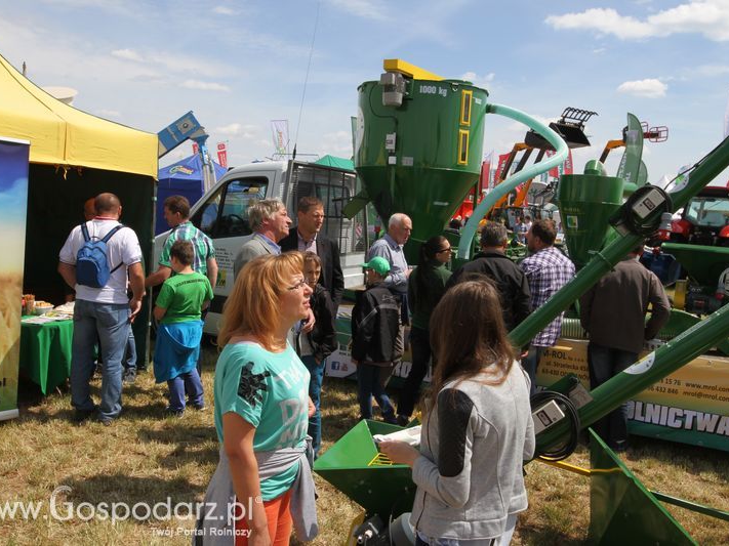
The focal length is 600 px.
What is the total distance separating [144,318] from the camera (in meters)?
6.12

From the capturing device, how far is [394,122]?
593cm

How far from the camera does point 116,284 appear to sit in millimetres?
4694

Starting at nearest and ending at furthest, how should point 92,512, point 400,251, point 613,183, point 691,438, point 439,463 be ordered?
1. point 439,463
2. point 92,512
3. point 691,438
4. point 400,251
5. point 613,183

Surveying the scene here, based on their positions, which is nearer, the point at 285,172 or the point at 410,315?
the point at 410,315

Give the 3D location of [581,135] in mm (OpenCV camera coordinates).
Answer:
(4430, -2801, 12261)

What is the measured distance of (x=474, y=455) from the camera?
1723 mm

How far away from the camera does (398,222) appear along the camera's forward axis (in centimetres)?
539

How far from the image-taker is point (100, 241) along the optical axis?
4635 millimetres

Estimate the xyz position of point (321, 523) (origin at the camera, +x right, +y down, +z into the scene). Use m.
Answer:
(-0.25, 1.43, 3.43)

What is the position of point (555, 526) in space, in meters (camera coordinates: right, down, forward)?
(1.11, 1.48, 3.51)

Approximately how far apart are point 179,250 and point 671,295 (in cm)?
1036

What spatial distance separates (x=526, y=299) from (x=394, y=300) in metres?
0.96

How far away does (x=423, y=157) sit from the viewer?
5.90 meters

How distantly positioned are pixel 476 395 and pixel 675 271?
48.0 feet

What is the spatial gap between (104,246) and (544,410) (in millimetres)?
3542

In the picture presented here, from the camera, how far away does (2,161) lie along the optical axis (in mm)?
4474

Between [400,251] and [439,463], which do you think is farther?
[400,251]

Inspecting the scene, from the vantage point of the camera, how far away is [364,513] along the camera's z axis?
9.05 feet

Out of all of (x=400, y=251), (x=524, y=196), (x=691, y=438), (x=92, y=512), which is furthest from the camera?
(x=524, y=196)

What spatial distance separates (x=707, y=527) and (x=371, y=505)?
2.22 meters

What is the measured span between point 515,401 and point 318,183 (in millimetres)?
5147

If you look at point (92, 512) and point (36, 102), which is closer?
point (92, 512)
